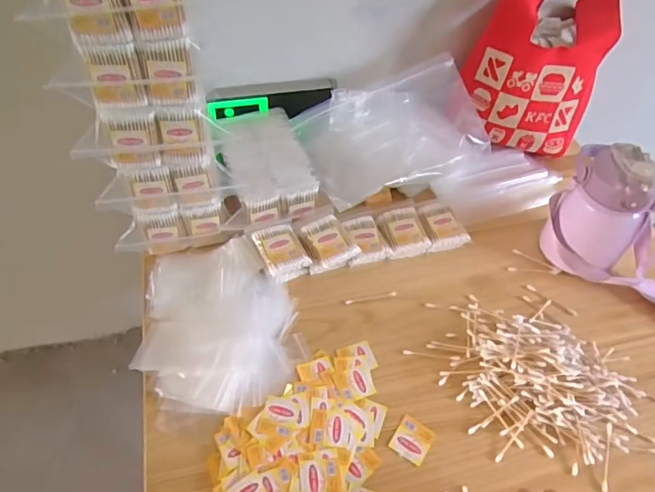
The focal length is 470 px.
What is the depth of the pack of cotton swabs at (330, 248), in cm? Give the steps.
Edge pixels: (309, 271), (361, 250)
Real size ≈ 7.7 cm
Size in pixels = sqrt((361 - 309)^2 + (271 - 250)^2) = 56 px
Depth = focal length * real size / size in pixels = 470 * 7.7 / 56 = 64.6 cm
